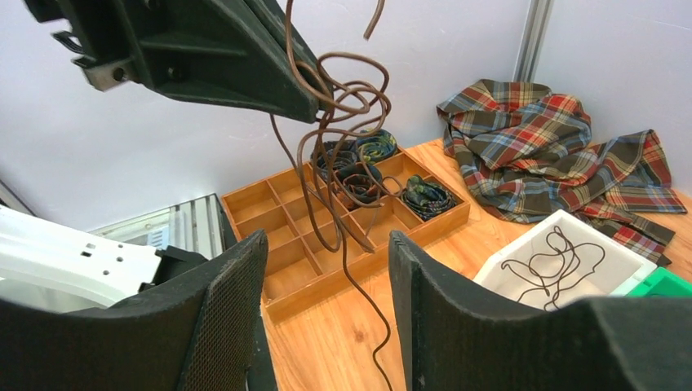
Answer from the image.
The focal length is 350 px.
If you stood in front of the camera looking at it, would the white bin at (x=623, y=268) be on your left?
yes
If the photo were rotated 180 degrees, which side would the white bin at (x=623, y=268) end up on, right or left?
left
